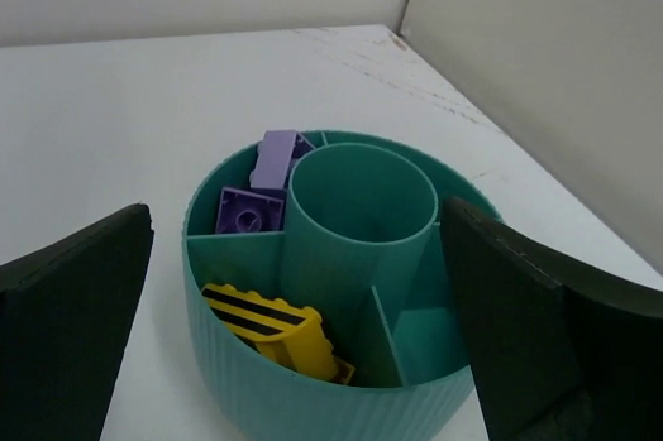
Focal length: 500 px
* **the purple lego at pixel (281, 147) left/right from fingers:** 10 mm left
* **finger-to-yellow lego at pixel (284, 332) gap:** 63 mm
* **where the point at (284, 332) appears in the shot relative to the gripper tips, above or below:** below
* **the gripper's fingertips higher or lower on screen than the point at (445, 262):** higher
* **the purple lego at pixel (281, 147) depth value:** 249 mm
